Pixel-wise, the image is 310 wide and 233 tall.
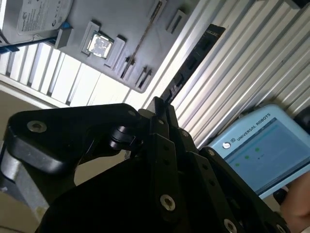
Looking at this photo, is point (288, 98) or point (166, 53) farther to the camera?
point (288, 98)

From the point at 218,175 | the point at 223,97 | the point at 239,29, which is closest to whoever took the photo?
the point at 218,175

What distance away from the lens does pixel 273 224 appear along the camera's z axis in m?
0.077

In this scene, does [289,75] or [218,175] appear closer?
[218,175]

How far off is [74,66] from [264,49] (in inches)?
13.69

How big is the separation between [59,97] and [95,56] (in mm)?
122

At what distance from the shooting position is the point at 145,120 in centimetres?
11.6

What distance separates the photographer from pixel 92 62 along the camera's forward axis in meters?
0.343

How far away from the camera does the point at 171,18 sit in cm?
30.8

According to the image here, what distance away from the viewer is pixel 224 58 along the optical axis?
1.144ft

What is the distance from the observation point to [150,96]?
0.386 m

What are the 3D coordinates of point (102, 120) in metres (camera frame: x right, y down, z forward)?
(-0.025, 0.002, 0.094)

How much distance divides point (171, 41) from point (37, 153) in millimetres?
304

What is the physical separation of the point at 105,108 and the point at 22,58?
34.4 cm

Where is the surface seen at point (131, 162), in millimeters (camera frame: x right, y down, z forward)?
(-10, 20, 84)

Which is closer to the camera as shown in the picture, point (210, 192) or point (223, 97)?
point (210, 192)

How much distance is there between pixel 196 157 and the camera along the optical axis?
0.094 metres

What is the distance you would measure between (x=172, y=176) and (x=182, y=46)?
0.304m

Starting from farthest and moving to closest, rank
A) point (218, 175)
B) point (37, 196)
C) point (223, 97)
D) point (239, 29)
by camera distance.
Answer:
point (223, 97) > point (239, 29) > point (218, 175) > point (37, 196)

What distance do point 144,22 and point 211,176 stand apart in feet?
0.959

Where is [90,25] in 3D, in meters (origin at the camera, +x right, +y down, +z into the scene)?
(-0.103, -0.146, 0.305)

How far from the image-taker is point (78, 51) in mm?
335

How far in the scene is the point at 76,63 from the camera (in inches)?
13.91
